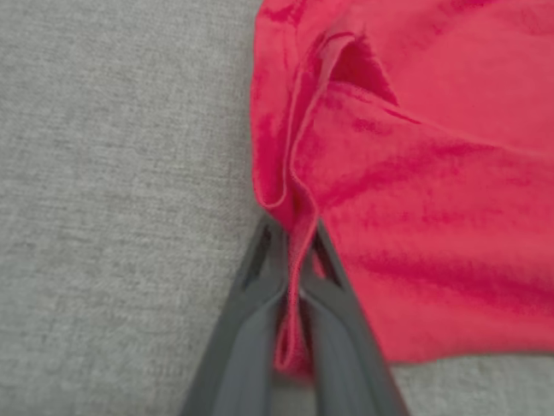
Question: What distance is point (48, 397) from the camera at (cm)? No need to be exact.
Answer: around 8 centimetres

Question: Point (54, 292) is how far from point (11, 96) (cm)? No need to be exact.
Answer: around 6 centimetres

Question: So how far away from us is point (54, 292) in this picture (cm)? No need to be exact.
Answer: around 9 centimetres

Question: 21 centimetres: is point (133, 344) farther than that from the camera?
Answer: no

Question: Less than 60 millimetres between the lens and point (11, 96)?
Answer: no

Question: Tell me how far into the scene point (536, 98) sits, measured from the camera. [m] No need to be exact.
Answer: around 0.17 metres

